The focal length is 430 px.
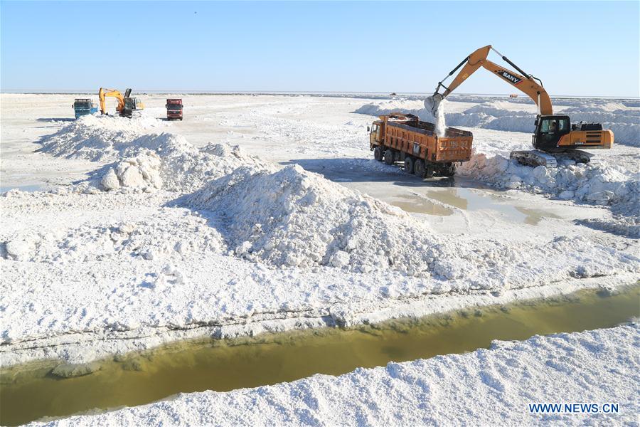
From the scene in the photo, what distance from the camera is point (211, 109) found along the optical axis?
53.9 meters

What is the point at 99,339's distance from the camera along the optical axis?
626 centimetres

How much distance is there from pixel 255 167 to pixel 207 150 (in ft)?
8.06

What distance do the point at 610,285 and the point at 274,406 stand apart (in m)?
7.08

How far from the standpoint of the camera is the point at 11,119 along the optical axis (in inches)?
1437

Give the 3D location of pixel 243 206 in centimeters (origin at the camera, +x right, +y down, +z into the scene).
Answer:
(-180, -18, 1020)

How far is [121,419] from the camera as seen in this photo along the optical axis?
463cm

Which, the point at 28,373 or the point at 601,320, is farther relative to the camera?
the point at 601,320

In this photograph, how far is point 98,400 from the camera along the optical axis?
523cm

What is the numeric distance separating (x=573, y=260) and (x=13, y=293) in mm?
10440

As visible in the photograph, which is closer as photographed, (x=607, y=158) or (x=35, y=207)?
(x=35, y=207)

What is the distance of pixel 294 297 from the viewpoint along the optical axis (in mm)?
7301

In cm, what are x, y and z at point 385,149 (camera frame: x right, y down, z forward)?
(288, -282, 1919)

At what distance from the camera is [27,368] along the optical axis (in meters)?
5.78

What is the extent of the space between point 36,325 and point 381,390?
5.09 m

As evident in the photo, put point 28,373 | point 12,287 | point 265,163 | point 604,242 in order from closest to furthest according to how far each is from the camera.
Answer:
1. point 28,373
2. point 12,287
3. point 604,242
4. point 265,163

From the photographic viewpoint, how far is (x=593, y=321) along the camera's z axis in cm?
725

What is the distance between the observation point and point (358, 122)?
128 ft

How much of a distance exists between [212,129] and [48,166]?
48.7 feet

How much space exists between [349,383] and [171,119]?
36.8 m

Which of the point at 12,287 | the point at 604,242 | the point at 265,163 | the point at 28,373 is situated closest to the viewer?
the point at 28,373

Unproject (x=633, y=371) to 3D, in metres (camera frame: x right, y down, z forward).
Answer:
(4.01, 2.02, 5.54)

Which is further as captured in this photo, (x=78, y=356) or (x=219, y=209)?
(x=219, y=209)
